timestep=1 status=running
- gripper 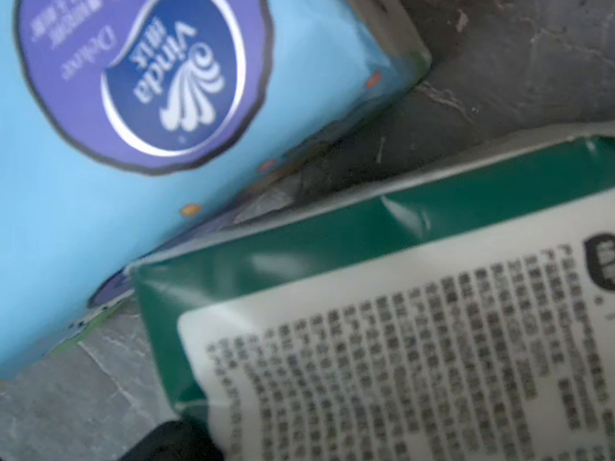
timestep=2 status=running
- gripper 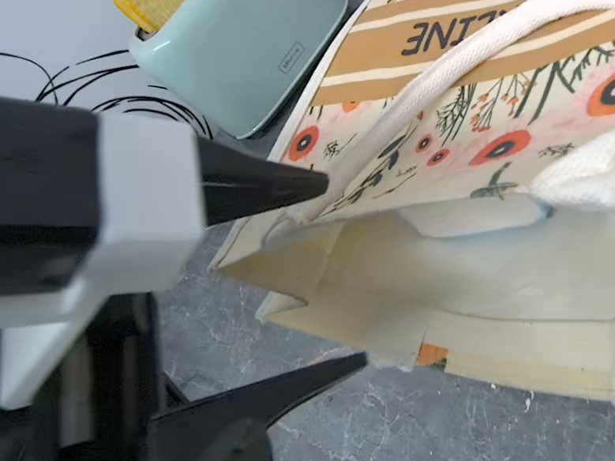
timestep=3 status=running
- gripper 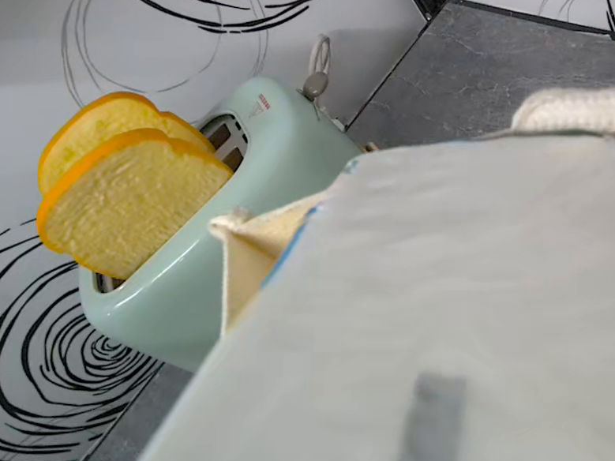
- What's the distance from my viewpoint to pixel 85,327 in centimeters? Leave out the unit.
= 67.9
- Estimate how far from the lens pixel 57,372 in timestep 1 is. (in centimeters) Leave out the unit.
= 20.5
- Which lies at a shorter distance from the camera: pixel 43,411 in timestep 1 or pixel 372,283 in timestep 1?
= pixel 372,283 in timestep 1
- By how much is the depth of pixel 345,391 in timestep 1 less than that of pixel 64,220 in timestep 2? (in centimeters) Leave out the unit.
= 2.5
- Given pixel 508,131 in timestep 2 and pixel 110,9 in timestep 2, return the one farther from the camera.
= pixel 110,9 in timestep 2
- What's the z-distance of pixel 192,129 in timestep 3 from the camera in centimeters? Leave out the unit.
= 46.2
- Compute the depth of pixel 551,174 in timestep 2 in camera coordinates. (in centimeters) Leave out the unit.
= 15.2
